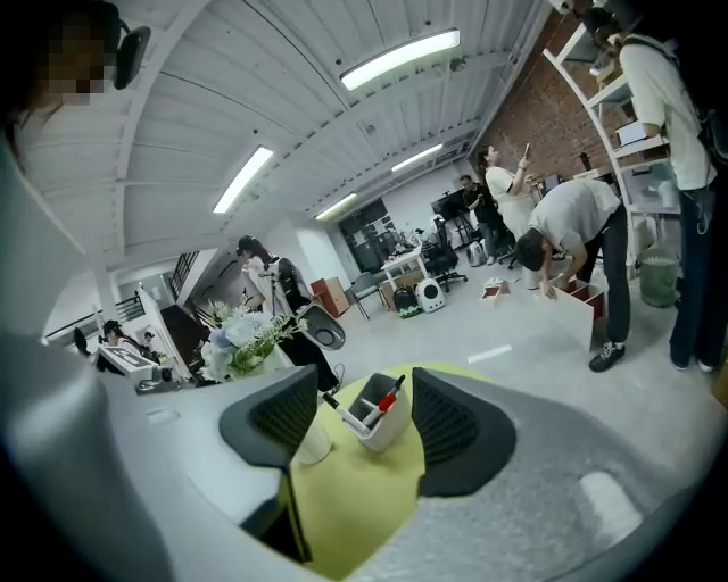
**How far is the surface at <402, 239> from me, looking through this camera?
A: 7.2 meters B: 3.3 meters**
B

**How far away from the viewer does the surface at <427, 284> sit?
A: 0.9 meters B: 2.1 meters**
B

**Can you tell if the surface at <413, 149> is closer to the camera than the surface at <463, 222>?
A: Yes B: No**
A

